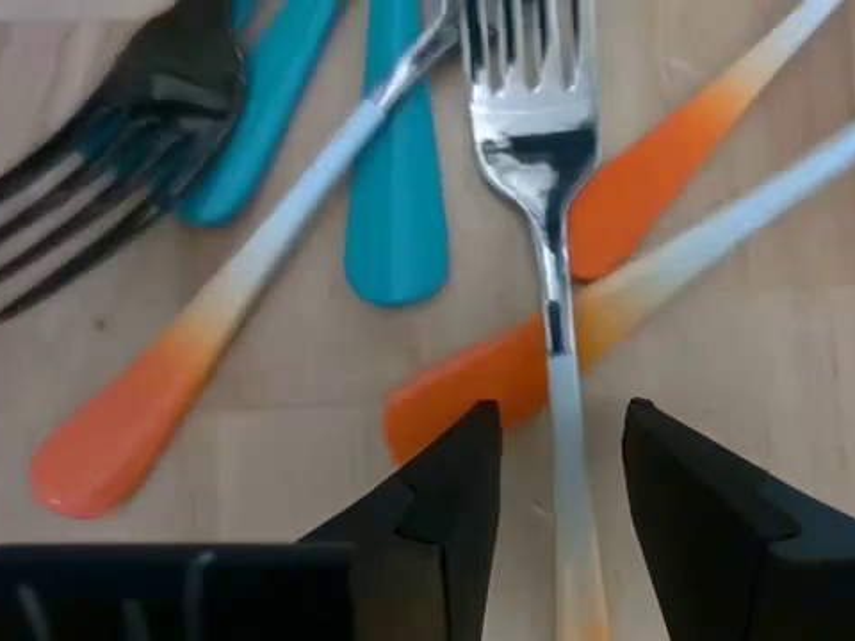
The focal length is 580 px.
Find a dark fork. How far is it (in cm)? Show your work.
Pixel: (150, 127)
Edge pixels: (65, 125), (154, 219)
Span in the image = sqrt((154 - 65)^2 + (219 - 125)^2) = 129 px
Real span: about 2.3 cm
Depth = focal length * real span / span in the image = 580 * 2.3 / 129 = 10.3 cm
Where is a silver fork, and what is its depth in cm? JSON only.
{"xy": [529, 56], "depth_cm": 11.2}
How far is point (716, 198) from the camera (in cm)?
11.5
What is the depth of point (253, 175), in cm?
10.9
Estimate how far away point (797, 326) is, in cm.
11.4
